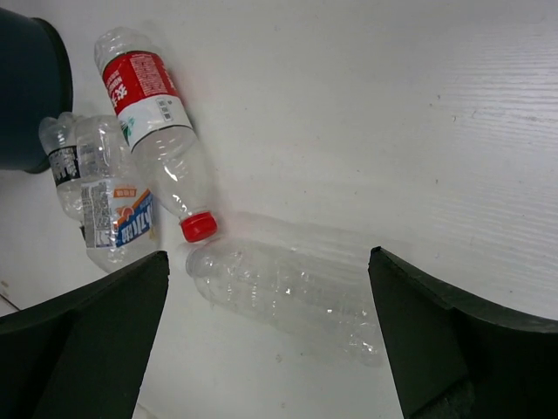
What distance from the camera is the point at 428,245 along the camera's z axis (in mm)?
247

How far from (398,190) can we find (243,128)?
0.154m

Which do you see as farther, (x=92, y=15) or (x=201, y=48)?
(x=92, y=15)

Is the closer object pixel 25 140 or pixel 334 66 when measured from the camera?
pixel 334 66

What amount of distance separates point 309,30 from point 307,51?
0.65 inches

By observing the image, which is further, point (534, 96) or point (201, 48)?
point (201, 48)

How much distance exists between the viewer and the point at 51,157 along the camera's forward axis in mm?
402

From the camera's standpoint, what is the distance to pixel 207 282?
363 mm

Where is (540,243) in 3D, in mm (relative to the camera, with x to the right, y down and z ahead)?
(162, 19, 212)

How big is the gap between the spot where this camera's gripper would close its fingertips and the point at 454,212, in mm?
154

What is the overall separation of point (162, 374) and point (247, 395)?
129 millimetres

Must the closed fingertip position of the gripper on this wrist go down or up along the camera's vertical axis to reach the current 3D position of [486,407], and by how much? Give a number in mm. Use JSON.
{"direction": "down", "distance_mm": 20}

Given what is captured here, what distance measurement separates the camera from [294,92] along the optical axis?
0.295 metres

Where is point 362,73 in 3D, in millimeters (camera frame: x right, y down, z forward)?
(63, -106, 264)

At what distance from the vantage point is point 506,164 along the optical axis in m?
0.219

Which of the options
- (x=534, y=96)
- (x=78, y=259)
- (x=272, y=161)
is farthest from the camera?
(x=78, y=259)

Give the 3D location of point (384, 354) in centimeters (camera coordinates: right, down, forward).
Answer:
(8.2, 11.2, 26.9)

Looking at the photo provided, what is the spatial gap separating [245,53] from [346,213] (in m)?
0.175

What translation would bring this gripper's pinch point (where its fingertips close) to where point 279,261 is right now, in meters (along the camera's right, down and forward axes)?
(0.004, 0.026, 0.166)

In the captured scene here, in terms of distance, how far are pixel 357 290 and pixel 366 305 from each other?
0.014m

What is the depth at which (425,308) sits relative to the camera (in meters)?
0.090

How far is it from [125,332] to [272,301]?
0.733 ft

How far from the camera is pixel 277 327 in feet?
1.052

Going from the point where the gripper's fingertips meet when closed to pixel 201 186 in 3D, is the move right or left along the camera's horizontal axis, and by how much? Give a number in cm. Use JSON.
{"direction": "left", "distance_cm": 6.9}

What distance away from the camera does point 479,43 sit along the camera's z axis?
22.2 cm

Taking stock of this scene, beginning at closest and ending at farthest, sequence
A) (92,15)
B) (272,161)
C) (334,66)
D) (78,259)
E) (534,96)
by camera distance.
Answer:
(534,96) < (334,66) < (272,161) < (92,15) < (78,259)

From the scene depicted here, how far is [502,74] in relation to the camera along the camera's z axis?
21.7cm
